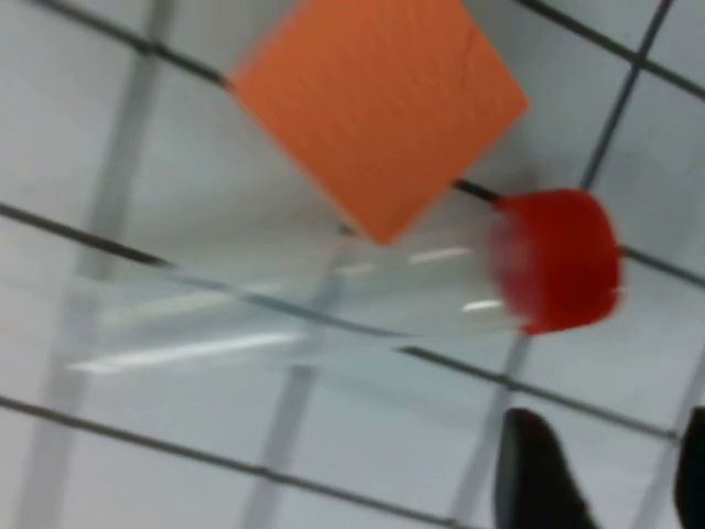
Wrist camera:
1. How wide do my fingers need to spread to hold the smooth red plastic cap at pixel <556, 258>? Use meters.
0.029 meters.
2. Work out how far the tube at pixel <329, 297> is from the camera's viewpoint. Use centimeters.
15.9 centimeters.
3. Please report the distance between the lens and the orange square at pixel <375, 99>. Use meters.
0.133 meters.
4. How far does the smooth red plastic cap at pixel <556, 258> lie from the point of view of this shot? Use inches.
5.9 inches.
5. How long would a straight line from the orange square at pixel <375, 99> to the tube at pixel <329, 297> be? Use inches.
1.9 inches.
